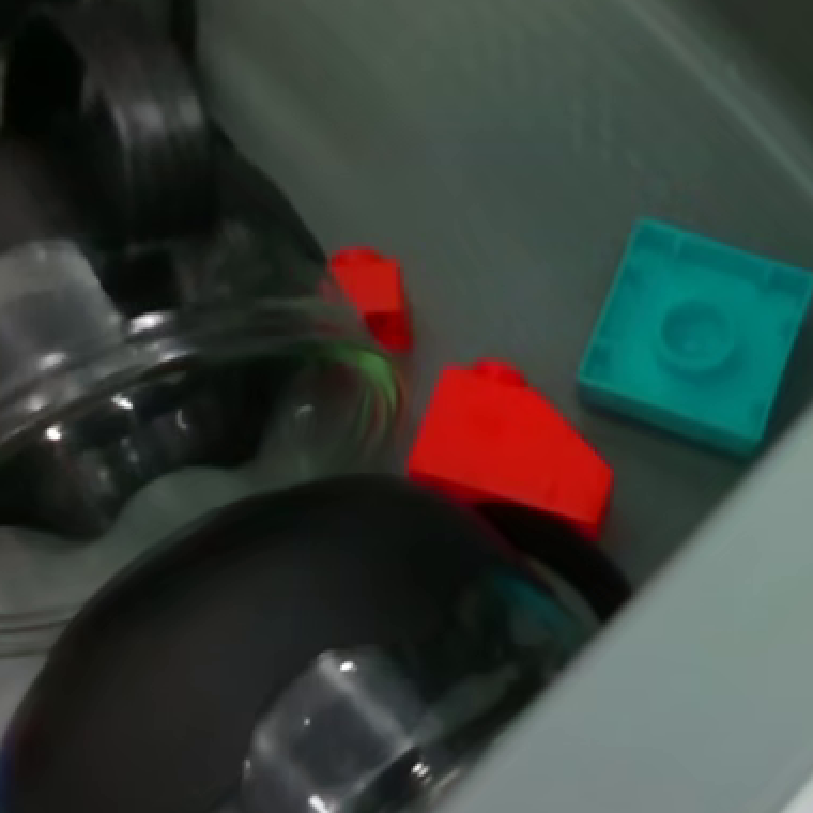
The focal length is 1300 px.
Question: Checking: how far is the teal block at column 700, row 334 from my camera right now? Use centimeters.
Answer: 22.1 centimeters

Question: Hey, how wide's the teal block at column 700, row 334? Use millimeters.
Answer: 32 millimeters

